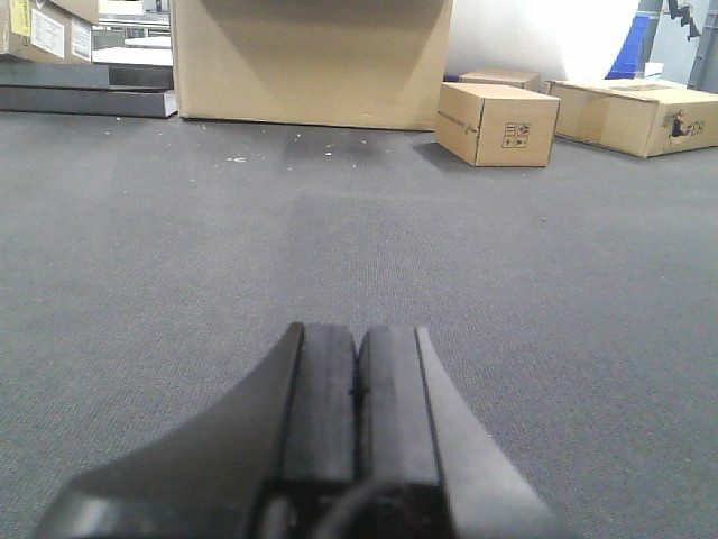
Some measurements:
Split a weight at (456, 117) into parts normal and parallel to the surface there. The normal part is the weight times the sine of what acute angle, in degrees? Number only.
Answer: 2
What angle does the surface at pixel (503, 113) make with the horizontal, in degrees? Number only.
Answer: 87
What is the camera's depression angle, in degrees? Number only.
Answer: 26
